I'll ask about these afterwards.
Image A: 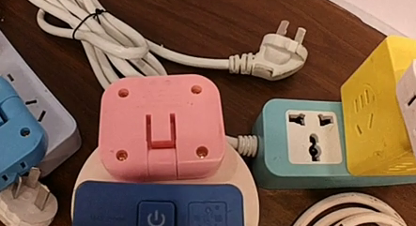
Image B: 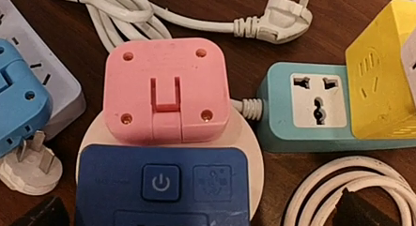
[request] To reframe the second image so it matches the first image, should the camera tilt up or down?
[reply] Up.
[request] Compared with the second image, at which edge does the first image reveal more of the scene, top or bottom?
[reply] Top.
